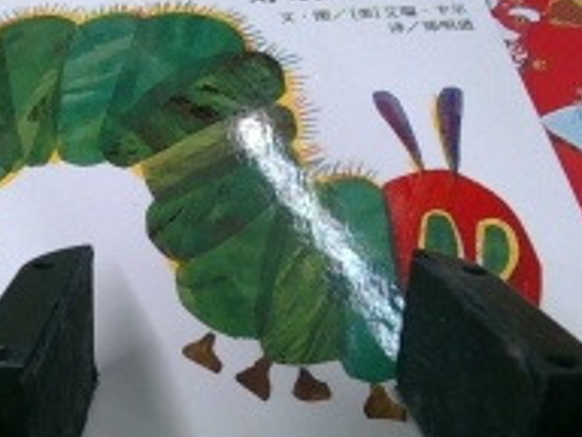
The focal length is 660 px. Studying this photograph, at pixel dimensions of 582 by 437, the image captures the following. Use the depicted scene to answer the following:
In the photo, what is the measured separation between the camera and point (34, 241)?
0.116 m

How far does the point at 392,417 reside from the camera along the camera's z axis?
9.5cm

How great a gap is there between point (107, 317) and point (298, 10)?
8.8 cm

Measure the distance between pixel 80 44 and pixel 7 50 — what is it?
16mm

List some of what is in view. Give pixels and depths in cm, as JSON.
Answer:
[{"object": "white caterpillar-cover book", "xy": [119, 235], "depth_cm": 11.9}]

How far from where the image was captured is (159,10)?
153mm

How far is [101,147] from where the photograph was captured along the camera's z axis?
0.129 meters

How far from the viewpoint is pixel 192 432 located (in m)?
0.102

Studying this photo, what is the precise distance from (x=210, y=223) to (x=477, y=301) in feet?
0.186

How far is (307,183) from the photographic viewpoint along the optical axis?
131 millimetres

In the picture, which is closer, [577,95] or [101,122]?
[101,122]

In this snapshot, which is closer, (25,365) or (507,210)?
(25,365)

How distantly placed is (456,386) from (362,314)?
36 millimetres

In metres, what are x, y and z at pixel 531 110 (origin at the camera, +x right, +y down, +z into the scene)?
(0.050, -0.022, 0.149)

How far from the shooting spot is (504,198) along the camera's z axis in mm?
135

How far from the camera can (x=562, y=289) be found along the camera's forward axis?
109 millimetres

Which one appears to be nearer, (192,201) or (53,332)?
(53,332)

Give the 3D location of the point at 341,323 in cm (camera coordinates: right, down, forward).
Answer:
(0.8, 1.8, 11.6)
